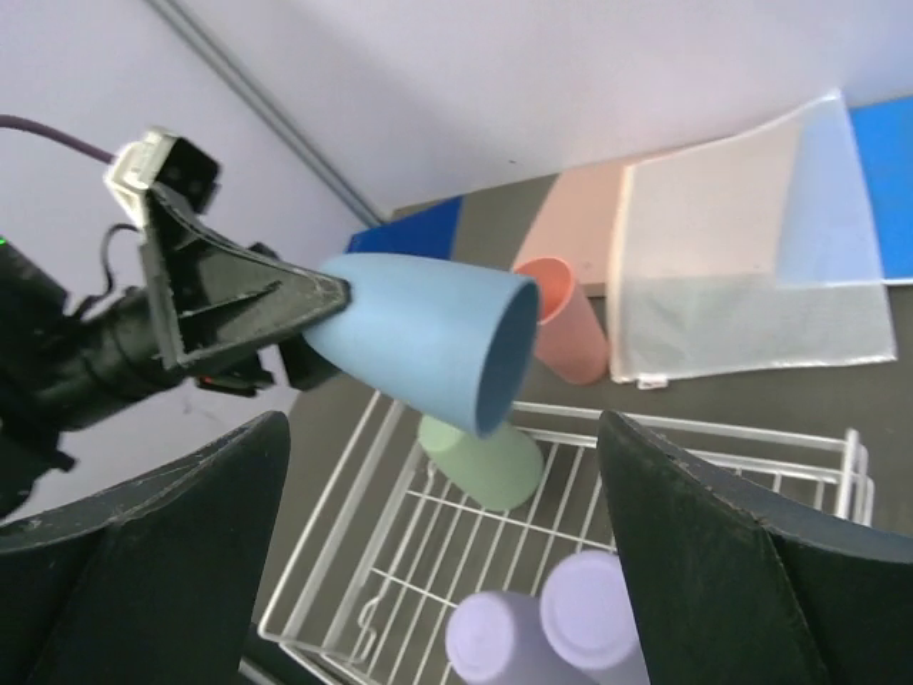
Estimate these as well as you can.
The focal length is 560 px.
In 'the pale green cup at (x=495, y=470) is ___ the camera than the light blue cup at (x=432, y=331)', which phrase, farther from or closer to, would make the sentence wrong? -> closer to
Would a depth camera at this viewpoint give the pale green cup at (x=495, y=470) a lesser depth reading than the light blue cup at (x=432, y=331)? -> no
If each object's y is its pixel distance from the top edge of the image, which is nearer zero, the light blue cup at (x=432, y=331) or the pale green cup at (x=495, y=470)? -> the light blue cup
